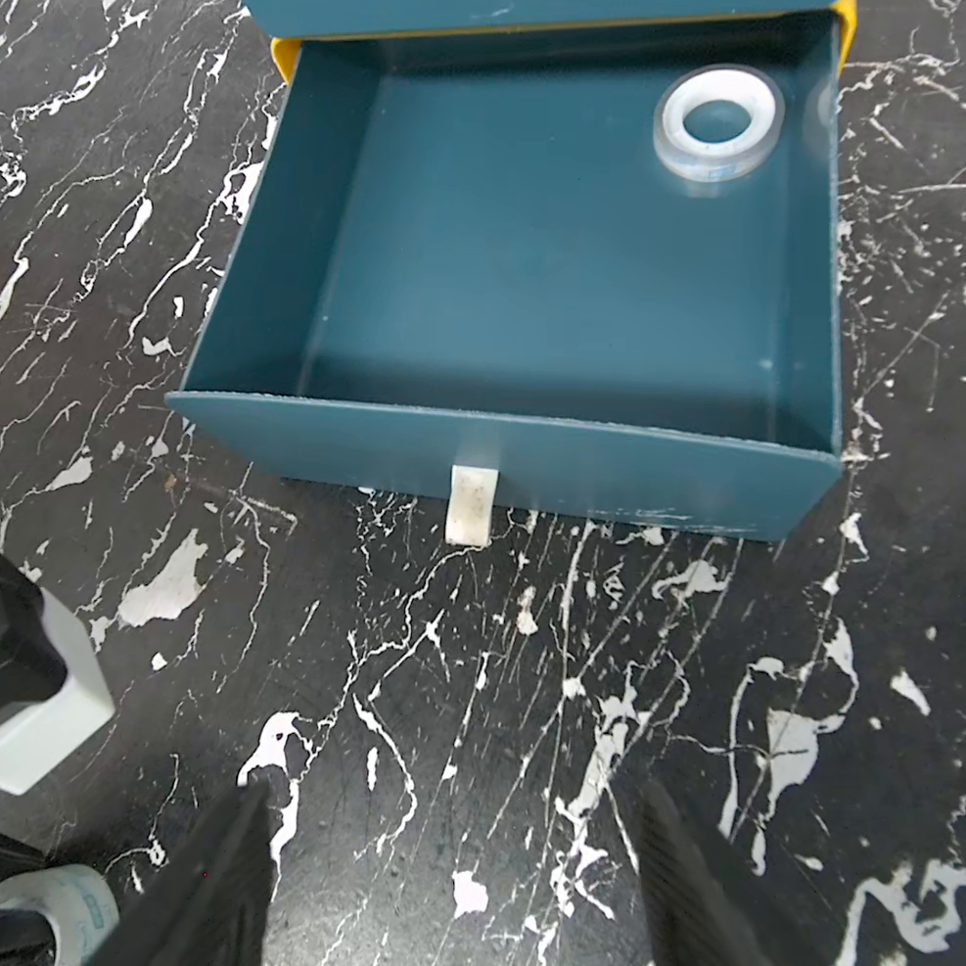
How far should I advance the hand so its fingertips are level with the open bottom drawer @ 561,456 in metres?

About 0.094 m.

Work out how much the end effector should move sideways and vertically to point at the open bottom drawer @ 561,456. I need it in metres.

Right by 0.027 m; up by 0.006 m.

